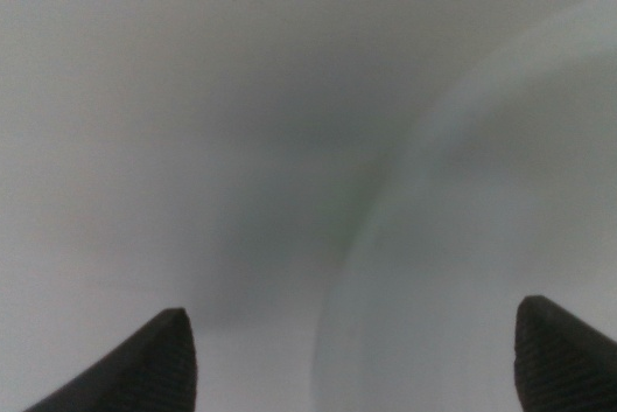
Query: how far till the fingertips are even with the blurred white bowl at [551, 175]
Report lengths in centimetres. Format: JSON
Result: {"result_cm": 3.4}
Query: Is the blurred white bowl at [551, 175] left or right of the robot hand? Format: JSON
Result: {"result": "right"}
